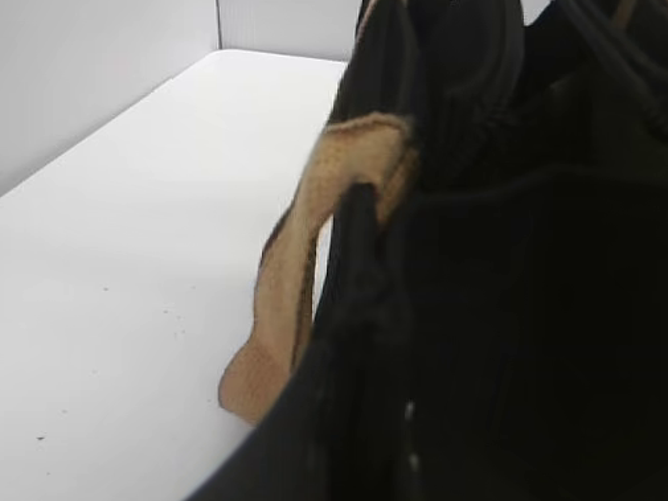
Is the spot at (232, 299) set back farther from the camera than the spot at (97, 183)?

no

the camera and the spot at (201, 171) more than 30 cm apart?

yes

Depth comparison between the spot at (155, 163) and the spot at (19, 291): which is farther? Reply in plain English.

Farther: the spot at (155, 163)

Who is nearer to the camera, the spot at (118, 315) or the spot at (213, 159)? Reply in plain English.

It looks like the spot at (118, 315) is nearer.

